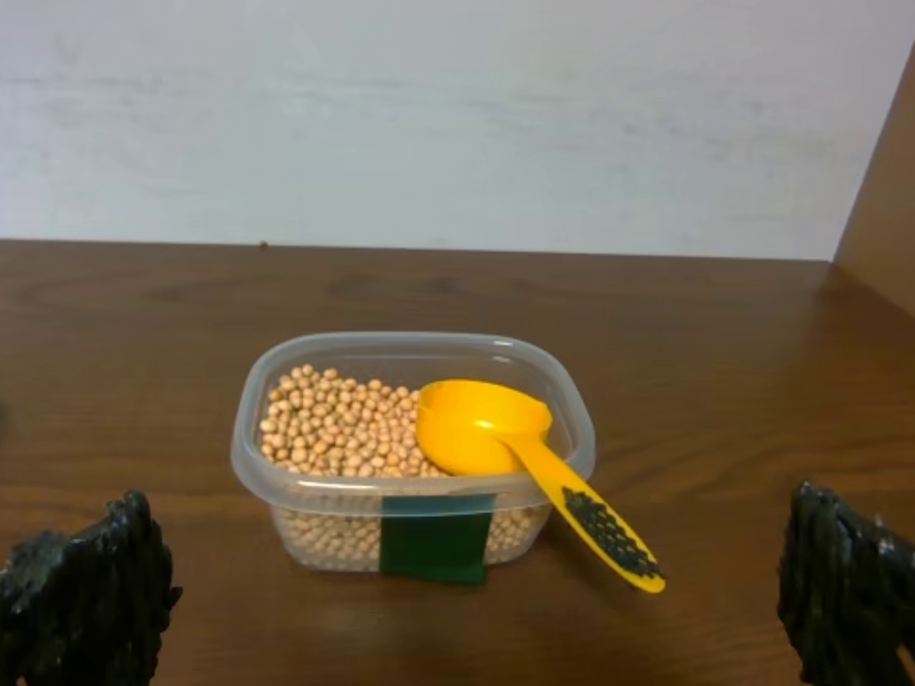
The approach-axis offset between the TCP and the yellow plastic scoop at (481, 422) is 0.174 metres.
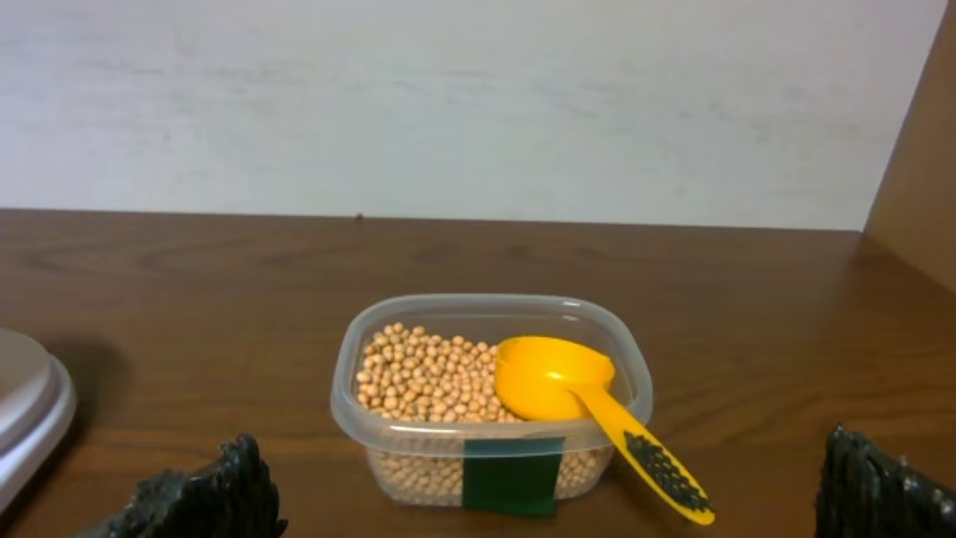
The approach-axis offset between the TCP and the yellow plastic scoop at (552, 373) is 0.174 metres.
